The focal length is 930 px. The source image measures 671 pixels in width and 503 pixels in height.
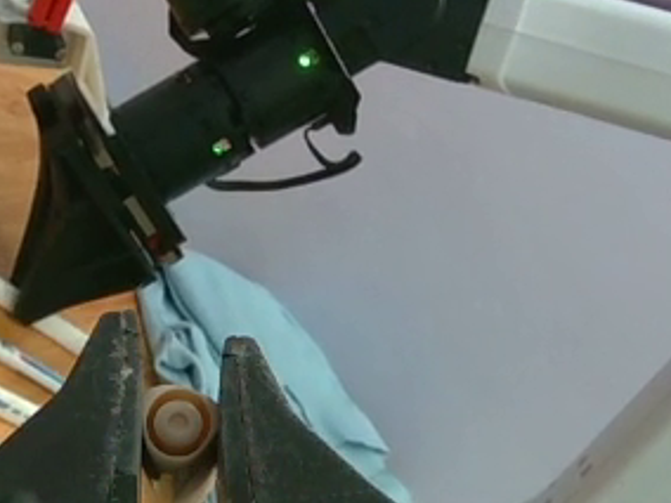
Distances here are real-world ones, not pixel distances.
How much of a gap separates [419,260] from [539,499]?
0.341 m

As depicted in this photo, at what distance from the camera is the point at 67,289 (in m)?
0.475

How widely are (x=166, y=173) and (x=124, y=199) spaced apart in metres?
0.025

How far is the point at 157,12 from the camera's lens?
87.1 centimetres

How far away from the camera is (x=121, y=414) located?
0.100 meters

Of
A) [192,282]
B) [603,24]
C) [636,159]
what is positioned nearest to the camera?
[603,24]

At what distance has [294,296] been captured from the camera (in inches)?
34.46

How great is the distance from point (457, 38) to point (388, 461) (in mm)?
524

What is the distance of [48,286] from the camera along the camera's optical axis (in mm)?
470

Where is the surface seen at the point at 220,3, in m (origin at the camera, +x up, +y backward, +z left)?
(0.118, -0.432, 0.055)

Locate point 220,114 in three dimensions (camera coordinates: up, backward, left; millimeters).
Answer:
(67, -448, 57)

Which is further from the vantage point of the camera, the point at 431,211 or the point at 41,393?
the point at 431,211

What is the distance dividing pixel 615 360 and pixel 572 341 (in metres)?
0.037

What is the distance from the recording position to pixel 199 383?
0.369ft

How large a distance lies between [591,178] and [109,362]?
2.471 ft

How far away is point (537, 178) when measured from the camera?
2.729ft

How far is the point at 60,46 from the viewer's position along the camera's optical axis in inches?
15.91

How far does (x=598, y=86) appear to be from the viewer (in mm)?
448

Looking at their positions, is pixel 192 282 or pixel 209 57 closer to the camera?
pixel 209 57

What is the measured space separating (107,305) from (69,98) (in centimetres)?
20.1

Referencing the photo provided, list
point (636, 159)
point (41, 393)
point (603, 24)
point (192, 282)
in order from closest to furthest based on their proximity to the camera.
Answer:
point (603, 24) → point (41, 393) → point (192, 282) → point (636, 159)

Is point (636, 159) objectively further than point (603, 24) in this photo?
Yes

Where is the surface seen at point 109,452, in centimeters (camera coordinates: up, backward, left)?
(-2.0, -9.0, 2.2)
